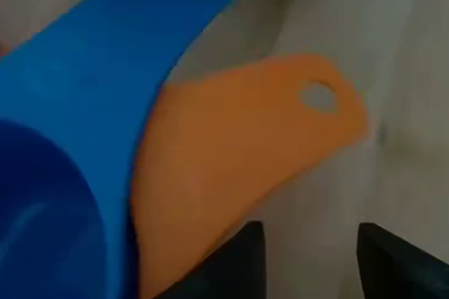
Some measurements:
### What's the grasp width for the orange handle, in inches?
1.5 inches

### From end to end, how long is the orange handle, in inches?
2.6 inches

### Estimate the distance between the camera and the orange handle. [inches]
3.8 inches

